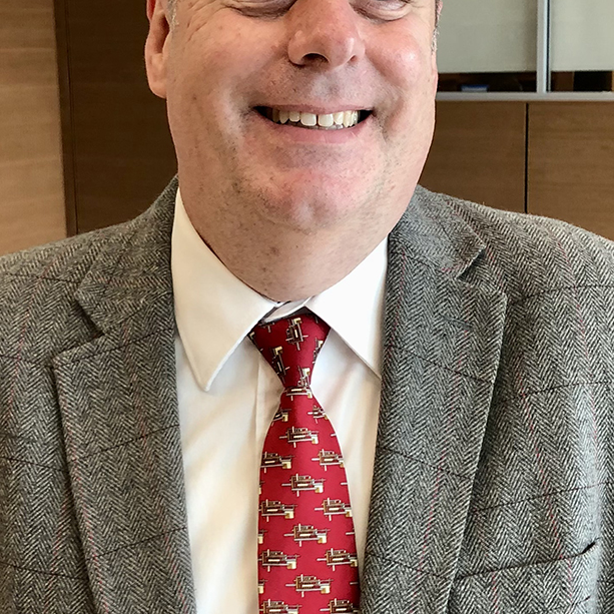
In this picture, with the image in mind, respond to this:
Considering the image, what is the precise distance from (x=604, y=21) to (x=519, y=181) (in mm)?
765

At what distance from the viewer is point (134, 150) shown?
255 inches

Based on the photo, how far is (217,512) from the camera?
1143 millimetres

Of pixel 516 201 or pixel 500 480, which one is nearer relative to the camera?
pixel 500 480

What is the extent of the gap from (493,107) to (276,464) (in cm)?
466

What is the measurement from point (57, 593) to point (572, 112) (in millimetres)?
4669

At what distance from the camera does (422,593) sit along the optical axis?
1.05m

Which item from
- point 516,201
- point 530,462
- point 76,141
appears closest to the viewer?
point 530,462

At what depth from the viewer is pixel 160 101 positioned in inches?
248

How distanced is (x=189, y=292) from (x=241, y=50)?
0.79 feet

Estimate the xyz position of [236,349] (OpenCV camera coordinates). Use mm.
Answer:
(-66, 40, 1173)

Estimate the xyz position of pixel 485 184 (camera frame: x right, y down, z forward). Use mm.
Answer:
(804, -550, 5622)

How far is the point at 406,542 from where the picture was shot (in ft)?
3.48

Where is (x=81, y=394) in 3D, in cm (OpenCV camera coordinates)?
(-21, 8, 114)

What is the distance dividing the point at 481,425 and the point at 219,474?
25 centimetres

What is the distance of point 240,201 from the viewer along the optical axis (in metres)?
1.10

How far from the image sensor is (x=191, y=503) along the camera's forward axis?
1.15 metres

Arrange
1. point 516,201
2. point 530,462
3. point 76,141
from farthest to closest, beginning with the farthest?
point 76,141
point 516,201
point 530,462

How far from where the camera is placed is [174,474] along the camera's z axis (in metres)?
1.11

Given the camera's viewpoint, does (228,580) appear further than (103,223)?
No

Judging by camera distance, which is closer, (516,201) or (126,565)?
(126,565)

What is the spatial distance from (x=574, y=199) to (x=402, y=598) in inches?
180

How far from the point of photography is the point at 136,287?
1.20 meters
